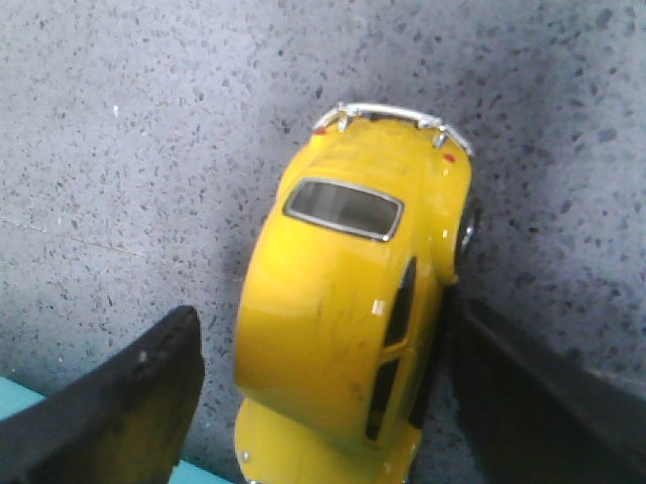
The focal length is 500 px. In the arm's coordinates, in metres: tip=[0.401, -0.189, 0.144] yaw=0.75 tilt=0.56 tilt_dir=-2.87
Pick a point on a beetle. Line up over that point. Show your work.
Beetle: pixel (344, 303)
Going straight down, the gripper lands at: (321, 363)
Gap right in the image ≈ 0.010 m
Gap up in the image ≈ 0.018 m
Image right, in the arm's axes = (cos(yaw), sin(yaw)) = (cos(0.75), sin(0.75)) = (0.732, 0.682)
Image up, in the arm's axes = (-sin(yaw), cos(yaw)) = (-0.682, 0.732)
Move = gap right · image right + gap up · image up = 0.010 · (0.732, 0.682) + 0.018 · (-0.682, 0.732) = (-0.005, 0.020) m
New position = tip + move = (0.401, -0.189) + (-0.005, 0.020) = (0.396, -0.169) m
Distance to move = √((-0.005)² + 0.020²) = 0.021 m
Lined up before moving (within 0.02 m)? 0.021 ≥ 0.02, so no
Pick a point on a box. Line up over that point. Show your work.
Box: pixel (16, 395)
Going straight down, the gripper lands at: (321, 363)
Gap right in the image ≈ -0.145 m
Gap up in the image ≈ -0.052 m
Image right, in the arm's axes = (cos(yaw), sin(yaw)) = (cos(0.75), sin(0.75)) = (0.732, 0.682)
Image up, in the arm's axes = (-sin(yaw), cos(yaw)) = (-0.682, 0.732)
Move = gap right · image right + gap up · image up = -0.145 · (0.732, 0.682) + (-0.052) · (-0.682, 0.732) = (-0.071, -0.137) m
New position = tip + move = (0.401, -0.189) + (-0.071, -0.137) = (0.330, -0.326) m
Distance to move = √((-0.071)² + (-0.137)²) = 0.154 m
Lined up before moving (within 0.02 m)? 0.154 ≥ 0.02, so no
